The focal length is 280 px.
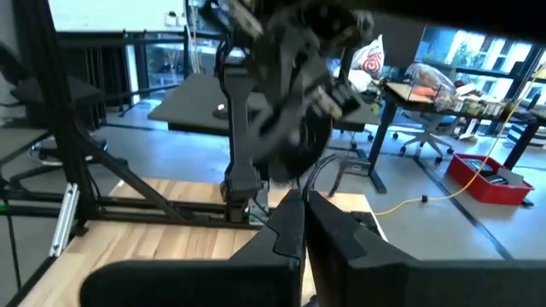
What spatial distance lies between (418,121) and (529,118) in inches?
43.76

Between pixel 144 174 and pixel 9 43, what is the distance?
152.3cm

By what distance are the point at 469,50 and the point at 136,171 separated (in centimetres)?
389.3

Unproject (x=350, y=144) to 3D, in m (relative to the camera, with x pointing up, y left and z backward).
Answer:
(0.102, -0.760, -2.918)

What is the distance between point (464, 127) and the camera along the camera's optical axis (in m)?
3.413

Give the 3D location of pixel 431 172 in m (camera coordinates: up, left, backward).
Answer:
(-0.184, -1.522, -2.729)

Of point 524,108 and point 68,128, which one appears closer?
point 68,128

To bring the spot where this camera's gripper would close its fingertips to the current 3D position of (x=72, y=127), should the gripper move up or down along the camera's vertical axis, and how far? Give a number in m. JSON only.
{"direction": "up", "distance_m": 0.072}

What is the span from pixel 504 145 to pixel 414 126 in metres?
1.099

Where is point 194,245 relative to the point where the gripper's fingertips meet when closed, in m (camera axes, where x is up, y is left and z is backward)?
(-0.194, 0.207, -0.531)

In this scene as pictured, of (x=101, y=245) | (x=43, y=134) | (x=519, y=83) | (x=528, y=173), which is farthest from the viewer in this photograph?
(x=519, y=83)

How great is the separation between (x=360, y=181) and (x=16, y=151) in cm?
277.4

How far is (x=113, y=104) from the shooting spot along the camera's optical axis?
2.810 m

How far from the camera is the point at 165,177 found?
2.068m

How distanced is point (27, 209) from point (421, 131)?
3426 mm

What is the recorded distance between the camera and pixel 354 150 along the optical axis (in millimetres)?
2841

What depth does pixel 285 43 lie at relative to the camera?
0.233 m

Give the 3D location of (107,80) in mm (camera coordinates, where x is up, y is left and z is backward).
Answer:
(694, 1605, -2573)

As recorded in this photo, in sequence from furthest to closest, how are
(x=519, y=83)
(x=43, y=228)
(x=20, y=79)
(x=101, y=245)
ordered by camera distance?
(x=519, y=83) > (x=20, y=79) > (x=43, y=228) > (x=101, y=245)

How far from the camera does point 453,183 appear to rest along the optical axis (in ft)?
8.465

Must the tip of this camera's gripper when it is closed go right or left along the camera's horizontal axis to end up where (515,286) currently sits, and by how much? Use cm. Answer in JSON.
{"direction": "right", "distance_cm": 2.0}

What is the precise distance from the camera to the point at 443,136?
3.394 m

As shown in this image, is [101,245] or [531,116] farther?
[531,116]

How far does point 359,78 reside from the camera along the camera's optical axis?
2.732 meters

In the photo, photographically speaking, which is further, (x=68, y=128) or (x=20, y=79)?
(x=20, y=79)

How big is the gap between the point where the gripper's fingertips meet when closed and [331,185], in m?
2.263

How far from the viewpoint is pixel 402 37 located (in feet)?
9.789
